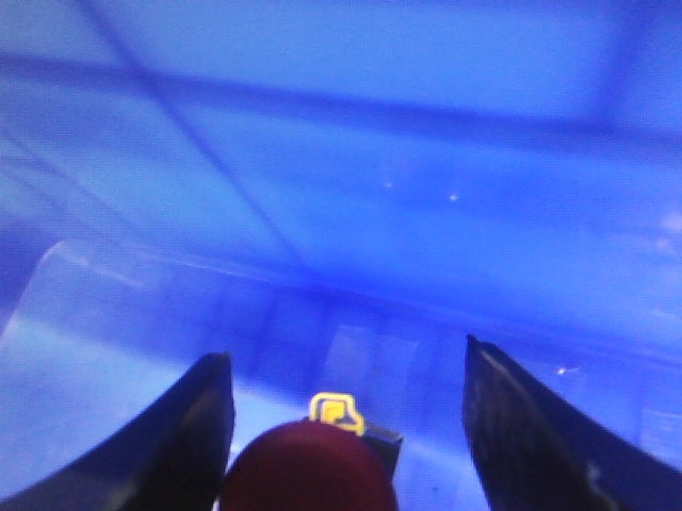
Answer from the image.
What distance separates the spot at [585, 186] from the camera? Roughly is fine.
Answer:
about 9cm
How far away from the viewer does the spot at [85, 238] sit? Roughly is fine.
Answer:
about 23cm
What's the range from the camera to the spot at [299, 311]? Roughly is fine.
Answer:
about 20cm
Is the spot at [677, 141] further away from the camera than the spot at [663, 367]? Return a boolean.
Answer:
false
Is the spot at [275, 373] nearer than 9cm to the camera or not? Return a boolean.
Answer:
false
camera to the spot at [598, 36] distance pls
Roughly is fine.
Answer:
about 6cm
